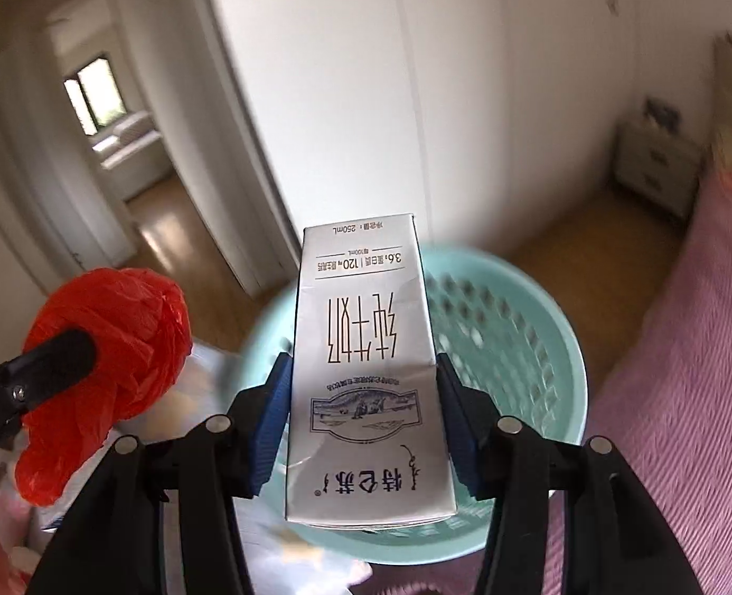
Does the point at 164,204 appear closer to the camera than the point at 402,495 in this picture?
no

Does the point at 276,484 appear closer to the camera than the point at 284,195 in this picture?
yes

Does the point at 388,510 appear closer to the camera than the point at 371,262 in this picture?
yes

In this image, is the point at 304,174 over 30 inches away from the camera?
no

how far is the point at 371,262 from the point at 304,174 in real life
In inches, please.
approximately 19.4 inches

